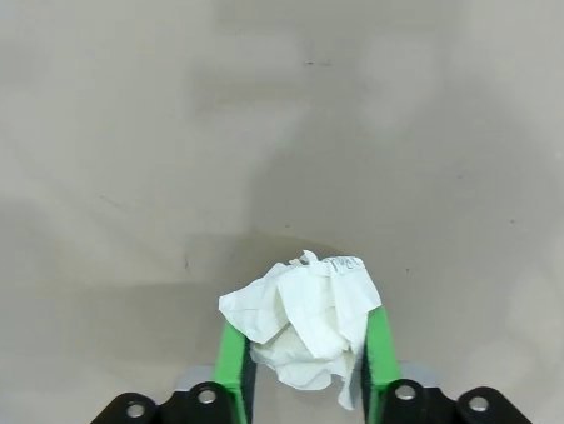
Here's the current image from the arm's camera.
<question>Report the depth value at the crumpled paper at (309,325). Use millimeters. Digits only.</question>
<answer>120</answer>
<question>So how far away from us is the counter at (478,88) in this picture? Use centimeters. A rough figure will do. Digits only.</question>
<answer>13</answer>
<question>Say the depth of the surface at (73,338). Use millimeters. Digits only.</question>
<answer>171</answer>
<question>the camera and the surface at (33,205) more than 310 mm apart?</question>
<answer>No</answer>
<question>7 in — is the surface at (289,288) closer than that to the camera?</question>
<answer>Yes</answer>
